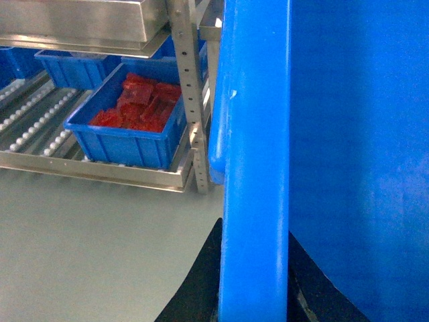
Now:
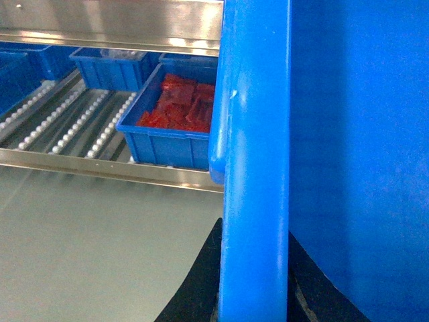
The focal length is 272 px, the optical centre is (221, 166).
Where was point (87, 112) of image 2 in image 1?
[51, 110]
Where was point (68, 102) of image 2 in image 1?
[34, 100]
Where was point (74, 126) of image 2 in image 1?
[36, 124]
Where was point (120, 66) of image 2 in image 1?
[84, 65]
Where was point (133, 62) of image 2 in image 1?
[97, 62]
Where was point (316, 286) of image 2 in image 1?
on the gripper
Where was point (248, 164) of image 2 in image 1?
moved
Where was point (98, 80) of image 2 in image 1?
[65, 79]
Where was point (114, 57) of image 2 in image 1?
[78, 56]
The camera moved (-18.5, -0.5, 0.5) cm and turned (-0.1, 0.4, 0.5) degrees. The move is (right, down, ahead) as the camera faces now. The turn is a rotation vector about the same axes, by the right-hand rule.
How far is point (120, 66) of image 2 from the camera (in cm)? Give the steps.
Match in image 1: (84, 65)
Lens distortion: small
Corrected for the turn = (84, 65) rotated by (0.1, -0.4, -0.5) degrees = (81, 65)
Parallax in x = 81 − 120 = -39 px
Pixels from centre = 81 − 221 = -140 px
Depth = (focal length × move right − pixels from centre × move ahead) ÷ parallax = (272 × (-18.5) − (-140) × 0.5) ÷ (-39) = (-5032 − (-70)) ÷ (-39) = -4962 ÷ (-39) = 127.2 cm
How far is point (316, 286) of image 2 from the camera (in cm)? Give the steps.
Match in image 1: it moves with the camera, so can't triangulate
Estimated depth ≈ 6.7 cm
